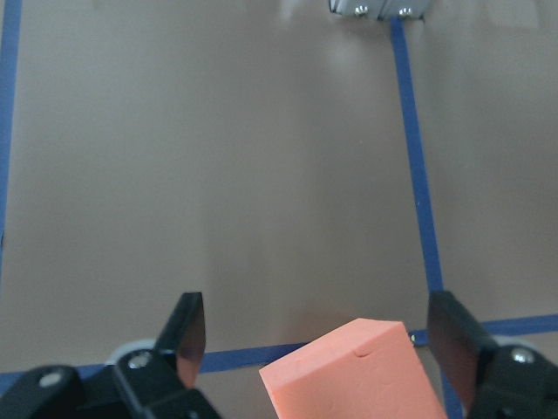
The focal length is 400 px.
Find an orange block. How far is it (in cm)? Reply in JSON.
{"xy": [361, 371], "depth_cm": 16.6}
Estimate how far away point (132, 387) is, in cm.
9.2
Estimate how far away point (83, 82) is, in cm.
25.2
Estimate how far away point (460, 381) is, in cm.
11.9
